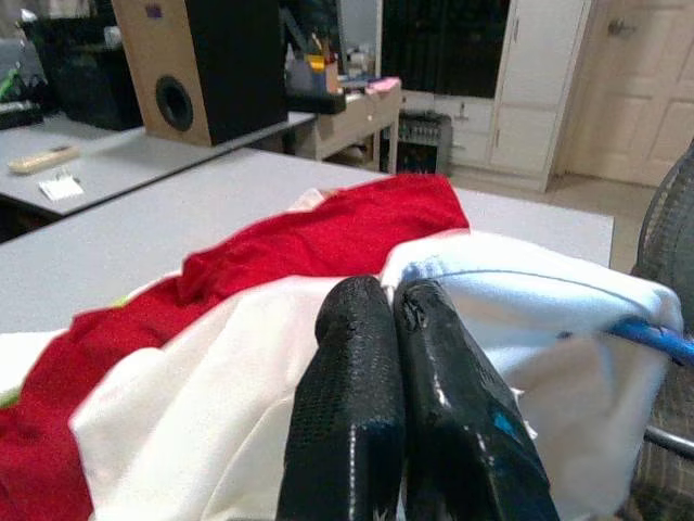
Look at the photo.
* **the point at (x=668, y=244) depth from viewpoint:** 0.65 m
* **the point at (x=190, y=314) depth from viewpoint:** 0.28 m
* **the point at (x=536, y=355) depth from viewpoint:** 0.12 m
* **the point at (x=156, y=80) depth from viewpoint:** 0.90 m
* **the point at (x=184, y=294) depth from viewpoint:** 0.30 m
* **the point at (x=230, y=117) depth from viewpoint:** 0.92 m
